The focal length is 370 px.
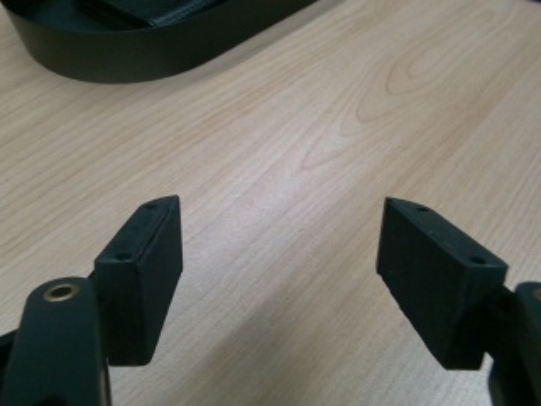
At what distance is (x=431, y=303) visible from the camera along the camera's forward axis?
0.262ft

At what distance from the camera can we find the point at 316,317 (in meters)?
0.13

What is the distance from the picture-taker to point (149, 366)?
0.12 m

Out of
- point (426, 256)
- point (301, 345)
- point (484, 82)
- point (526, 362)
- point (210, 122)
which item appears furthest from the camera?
point (484, 82)

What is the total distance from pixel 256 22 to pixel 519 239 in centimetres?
18.5

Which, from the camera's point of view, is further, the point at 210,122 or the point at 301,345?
the point at 210,122

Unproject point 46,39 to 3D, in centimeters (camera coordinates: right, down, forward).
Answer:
(-12.0, -8.7, 18.7)

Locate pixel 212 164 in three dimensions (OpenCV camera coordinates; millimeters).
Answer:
(-28, -18, 173)

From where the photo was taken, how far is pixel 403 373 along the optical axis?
12.5 cm

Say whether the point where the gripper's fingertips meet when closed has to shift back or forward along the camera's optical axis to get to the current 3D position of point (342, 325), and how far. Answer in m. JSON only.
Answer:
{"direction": "forward", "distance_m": 0.019}

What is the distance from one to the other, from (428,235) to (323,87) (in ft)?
0.49

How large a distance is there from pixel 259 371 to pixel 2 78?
0.705 ft

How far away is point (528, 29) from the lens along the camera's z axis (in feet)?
0.83

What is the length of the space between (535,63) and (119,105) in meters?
0.25

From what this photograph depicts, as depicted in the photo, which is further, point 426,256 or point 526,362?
point 426,256

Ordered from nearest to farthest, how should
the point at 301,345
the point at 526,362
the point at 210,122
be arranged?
the point at 526,362
the point at 301,345
the point at 210,122

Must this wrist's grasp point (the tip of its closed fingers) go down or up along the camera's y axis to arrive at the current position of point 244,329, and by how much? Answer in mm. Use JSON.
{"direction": "down", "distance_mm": 37}

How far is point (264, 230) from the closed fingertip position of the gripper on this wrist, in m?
0.04

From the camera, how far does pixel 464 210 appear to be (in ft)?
0.54

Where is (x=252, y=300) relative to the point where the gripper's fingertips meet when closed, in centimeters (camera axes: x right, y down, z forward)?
(-0.8, 2.9, 2.2)

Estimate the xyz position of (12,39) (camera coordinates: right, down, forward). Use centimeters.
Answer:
(-16.7, -10.6, 22.5)

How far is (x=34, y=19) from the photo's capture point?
235 mm

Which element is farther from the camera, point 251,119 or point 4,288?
point 251,119

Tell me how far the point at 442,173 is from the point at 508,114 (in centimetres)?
6.3

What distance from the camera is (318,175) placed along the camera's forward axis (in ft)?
0.57

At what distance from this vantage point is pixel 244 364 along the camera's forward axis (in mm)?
123

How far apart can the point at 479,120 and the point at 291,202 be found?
0.12 meters
